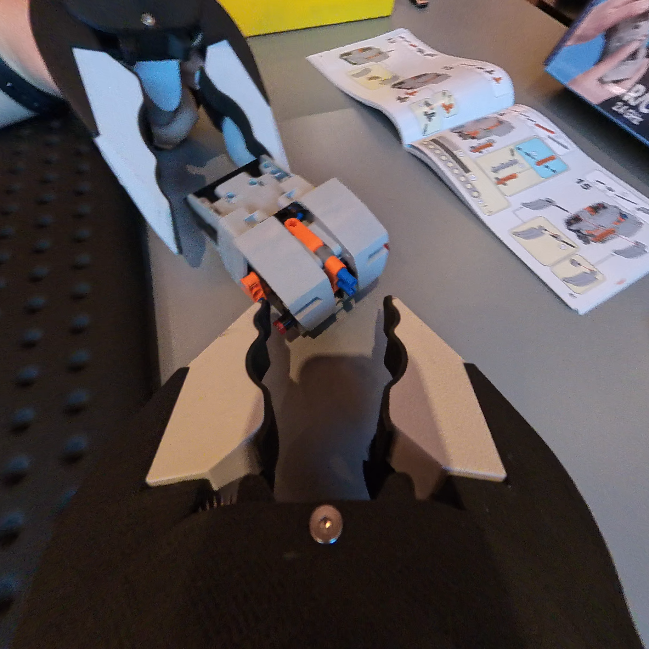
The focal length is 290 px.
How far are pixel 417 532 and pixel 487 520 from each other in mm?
16

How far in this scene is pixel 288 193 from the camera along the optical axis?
15.8 centimetres

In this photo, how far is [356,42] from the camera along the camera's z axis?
1.070 ft

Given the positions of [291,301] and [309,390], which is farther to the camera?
[309,390]

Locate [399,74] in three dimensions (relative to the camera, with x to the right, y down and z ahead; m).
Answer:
(0.077, -0.253, 0.287)

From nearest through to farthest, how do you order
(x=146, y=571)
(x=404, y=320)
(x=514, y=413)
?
(x=146, y=571), (x=514, y=413), (x=404, y=320)

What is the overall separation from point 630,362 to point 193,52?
1.045ft

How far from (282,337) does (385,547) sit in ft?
0.44

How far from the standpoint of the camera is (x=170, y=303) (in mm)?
185

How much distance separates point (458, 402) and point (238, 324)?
0.270 feet

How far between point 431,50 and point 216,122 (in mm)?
271

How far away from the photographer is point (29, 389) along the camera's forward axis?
0.14m

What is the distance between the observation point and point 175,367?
16.6cm

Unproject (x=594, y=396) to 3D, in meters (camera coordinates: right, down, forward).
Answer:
(0.147, 0.039, 0.151)

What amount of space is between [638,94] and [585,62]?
0.05 metres

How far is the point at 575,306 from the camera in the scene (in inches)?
6.84

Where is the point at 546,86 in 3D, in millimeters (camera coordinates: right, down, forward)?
(224, -239, 283)

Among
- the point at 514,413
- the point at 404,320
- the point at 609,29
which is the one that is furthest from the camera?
the point at 609,29

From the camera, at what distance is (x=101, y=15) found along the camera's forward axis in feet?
0.47

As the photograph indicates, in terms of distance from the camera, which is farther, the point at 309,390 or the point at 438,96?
the point at 438,96

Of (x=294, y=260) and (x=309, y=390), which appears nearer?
(x=294, y=260)

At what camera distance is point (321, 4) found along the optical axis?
1.076 feet

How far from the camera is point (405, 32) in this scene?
33.3 centimetres
